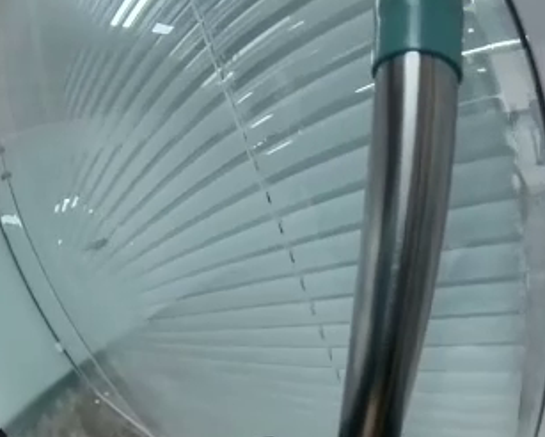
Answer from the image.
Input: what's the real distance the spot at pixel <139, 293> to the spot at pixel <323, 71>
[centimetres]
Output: 36.9 cm
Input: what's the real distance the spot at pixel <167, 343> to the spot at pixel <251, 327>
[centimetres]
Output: 21.3 cm
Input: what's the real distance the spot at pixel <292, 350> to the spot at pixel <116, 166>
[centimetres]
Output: 28.0 cm
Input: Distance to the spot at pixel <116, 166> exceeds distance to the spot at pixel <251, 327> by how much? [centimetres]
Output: 5.9 cm
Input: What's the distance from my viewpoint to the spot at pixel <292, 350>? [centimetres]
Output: 22.5 cm
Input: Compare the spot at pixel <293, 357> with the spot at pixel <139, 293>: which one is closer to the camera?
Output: the spot at pixel <293, 357>
